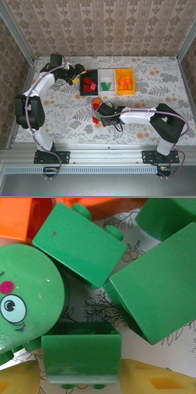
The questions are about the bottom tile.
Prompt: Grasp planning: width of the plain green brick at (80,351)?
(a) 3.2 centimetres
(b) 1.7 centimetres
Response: a

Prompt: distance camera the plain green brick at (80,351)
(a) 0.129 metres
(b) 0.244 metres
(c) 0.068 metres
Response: c

